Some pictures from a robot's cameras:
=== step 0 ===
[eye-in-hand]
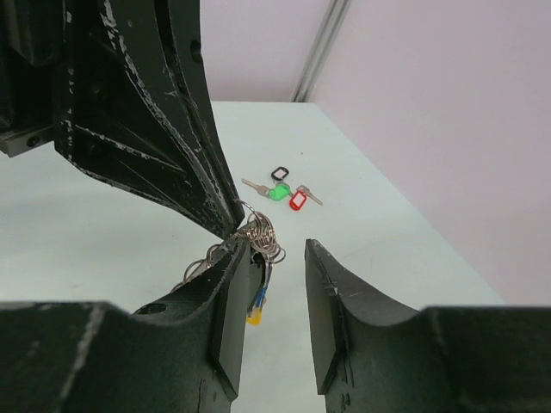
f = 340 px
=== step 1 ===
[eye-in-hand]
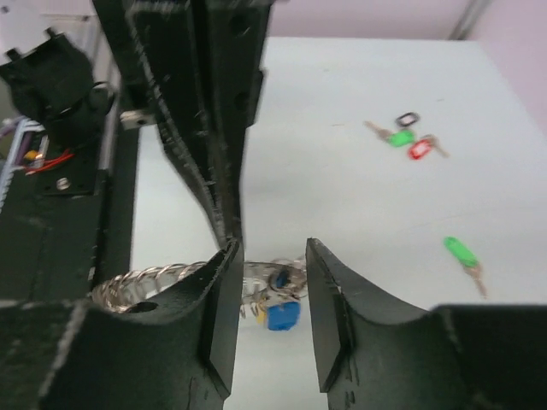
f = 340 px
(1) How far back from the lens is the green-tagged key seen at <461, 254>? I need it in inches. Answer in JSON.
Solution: {"answer_in": 17.6}
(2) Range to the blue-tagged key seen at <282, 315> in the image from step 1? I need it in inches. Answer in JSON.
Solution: {"answer_in": 8.8}
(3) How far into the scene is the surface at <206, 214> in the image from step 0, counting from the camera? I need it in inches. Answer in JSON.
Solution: {"answer_in": 6.2}
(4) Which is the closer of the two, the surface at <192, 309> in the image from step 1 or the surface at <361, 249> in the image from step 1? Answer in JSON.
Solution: {"answer": "surface at <192, 309> in the image from step 1"}
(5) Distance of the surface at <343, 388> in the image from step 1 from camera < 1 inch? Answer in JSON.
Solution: {"answer": false}
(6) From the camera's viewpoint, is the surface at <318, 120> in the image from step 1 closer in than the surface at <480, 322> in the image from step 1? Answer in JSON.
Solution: {"answer": false}
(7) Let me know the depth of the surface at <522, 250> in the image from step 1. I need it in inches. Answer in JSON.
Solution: {"answer_in": 18.3}
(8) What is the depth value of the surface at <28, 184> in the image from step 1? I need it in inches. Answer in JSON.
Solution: {"answer_in": 17.0}
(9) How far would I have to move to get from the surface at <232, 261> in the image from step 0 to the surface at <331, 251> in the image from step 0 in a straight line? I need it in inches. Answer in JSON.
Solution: {"answer_in": 16.5}
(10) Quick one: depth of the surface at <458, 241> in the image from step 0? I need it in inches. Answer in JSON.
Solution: {"answer_in": 24.5}
